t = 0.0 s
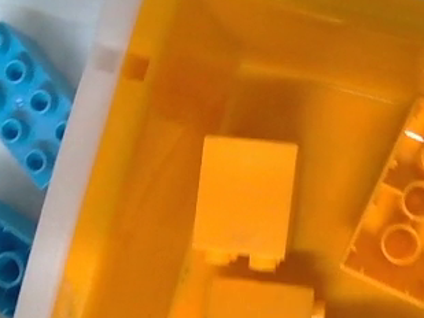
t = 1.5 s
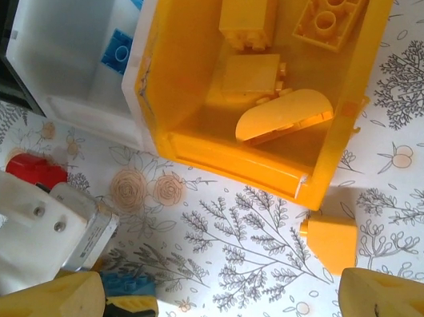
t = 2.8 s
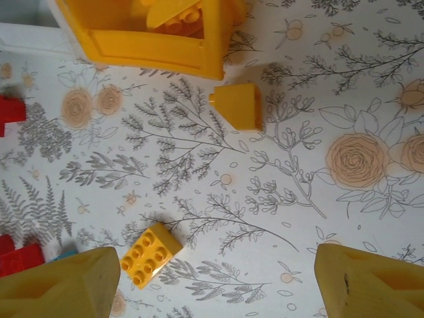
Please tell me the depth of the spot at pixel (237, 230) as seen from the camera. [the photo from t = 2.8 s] approximately 0.212 metres
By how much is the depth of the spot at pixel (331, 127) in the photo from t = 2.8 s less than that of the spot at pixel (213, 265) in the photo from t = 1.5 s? 0.061 metres
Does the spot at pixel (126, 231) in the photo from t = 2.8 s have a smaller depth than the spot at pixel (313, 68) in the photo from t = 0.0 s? no
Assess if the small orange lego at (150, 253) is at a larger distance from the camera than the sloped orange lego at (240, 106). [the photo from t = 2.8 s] yes
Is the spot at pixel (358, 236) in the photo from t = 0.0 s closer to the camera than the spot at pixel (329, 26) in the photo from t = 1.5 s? yes
